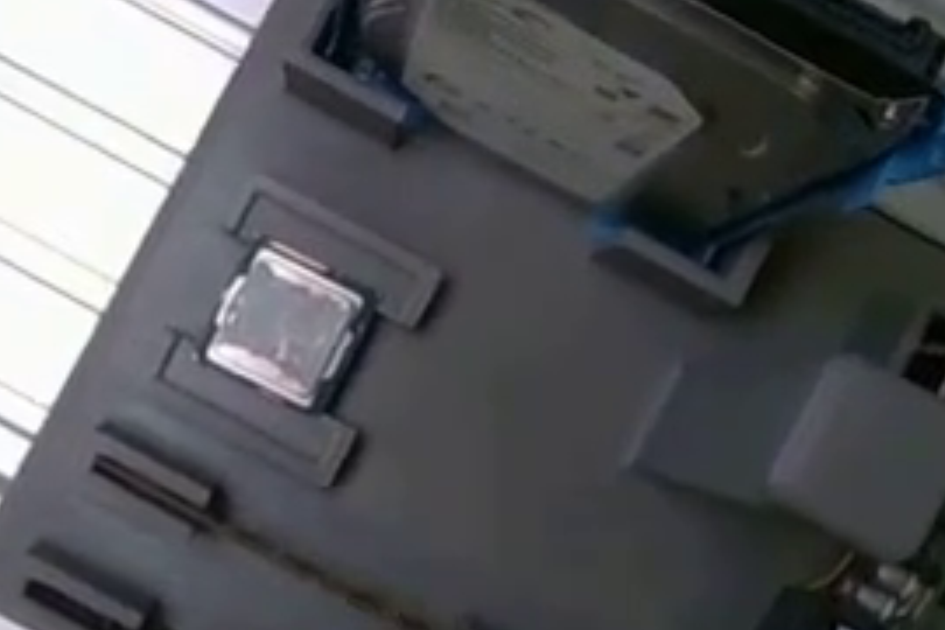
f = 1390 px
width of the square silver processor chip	3.6 centimeters
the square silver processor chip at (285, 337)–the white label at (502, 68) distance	9.8 centimeters
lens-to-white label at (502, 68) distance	29.3 centimeters
